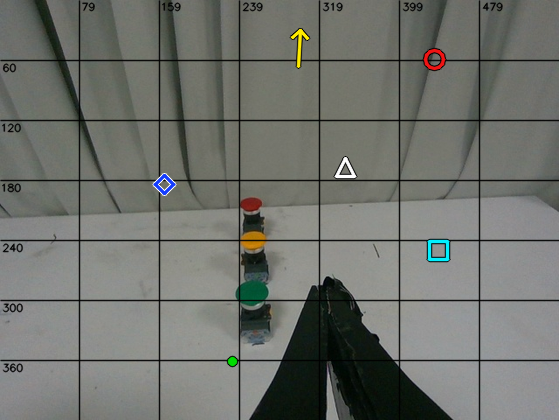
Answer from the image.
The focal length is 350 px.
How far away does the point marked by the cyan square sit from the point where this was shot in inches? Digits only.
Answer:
23.0
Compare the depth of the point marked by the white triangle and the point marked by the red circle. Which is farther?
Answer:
point marked by the white triangle
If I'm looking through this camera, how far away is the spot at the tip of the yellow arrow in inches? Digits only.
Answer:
20.6
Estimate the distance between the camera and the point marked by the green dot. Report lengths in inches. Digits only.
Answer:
16.3
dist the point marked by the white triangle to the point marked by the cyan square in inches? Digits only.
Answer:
8.7
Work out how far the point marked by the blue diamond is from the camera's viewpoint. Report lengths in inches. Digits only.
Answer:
26.5
